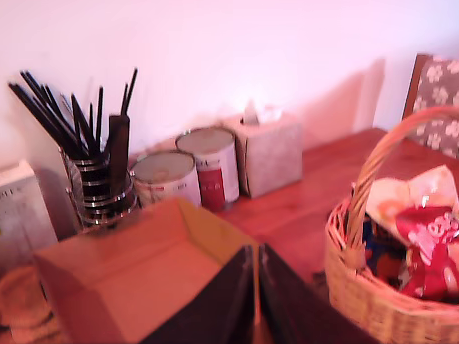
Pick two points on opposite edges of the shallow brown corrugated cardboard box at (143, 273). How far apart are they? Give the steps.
Physical size ≈ 23.5 cm
Opposite edges: (54, 310), (243, 233)
Apparent size = √((243 - 54)² + (310 - 233)²) = 204 px
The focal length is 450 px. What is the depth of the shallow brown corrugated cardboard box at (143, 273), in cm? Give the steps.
Depth = focal length × physical size / apparent size = 450 × 23.5 / 204 = 51.8 cm
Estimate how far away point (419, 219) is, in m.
0.472
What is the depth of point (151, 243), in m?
0.603
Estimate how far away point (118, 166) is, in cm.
63.1
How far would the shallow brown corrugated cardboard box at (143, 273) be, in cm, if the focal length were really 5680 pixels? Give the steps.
Depth = focal length × physical size / apparent size = 5680 × 23.5 / 204 = 654.3 cm
